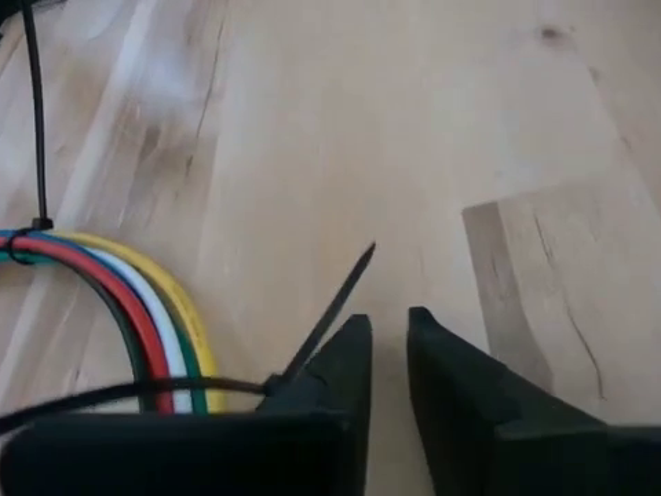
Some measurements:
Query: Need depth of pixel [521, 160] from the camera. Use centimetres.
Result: Around 11.6 cm
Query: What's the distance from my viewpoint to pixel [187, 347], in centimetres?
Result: Around 13.0 cm
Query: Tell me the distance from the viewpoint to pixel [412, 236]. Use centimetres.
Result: Around 12.0 cm
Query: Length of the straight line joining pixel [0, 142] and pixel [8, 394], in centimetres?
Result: Around 17.6 cm
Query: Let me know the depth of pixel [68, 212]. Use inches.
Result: Around 7.9 in
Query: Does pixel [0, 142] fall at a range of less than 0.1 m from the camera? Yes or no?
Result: No
